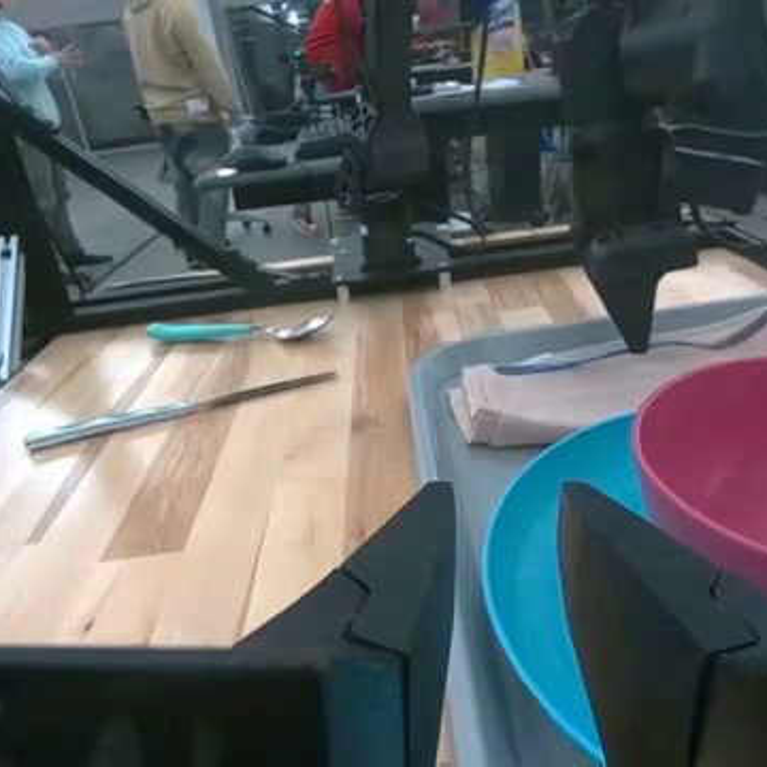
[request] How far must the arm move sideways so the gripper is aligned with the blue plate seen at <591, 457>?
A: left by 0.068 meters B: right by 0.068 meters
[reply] B
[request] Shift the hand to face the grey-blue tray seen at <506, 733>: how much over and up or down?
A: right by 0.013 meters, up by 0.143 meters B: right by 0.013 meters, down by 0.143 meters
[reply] B
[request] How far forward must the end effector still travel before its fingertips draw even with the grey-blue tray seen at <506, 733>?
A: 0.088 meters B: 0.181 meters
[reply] A
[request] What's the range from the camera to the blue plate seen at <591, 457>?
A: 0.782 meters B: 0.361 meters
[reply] B
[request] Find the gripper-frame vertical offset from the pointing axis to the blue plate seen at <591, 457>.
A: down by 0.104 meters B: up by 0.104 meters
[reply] A
